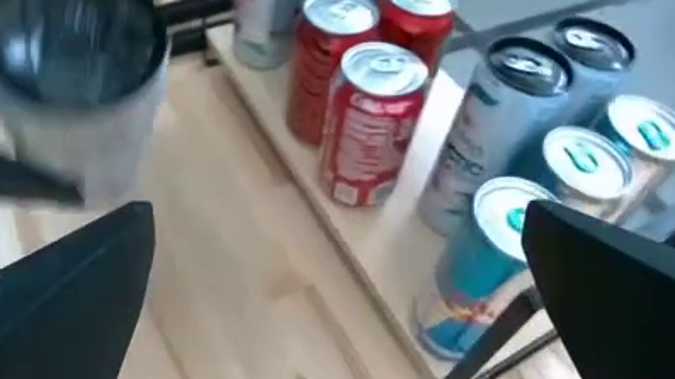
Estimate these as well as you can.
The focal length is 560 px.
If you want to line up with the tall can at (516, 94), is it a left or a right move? Right
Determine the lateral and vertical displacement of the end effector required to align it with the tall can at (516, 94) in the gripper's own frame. 0.115 m to the right / 0.035 m down
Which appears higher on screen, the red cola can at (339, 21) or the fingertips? The red cola can at (339, 21)
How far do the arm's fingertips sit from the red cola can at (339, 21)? 0.307 m
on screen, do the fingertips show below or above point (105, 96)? Below
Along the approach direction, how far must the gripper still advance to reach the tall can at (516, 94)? 0.213 m
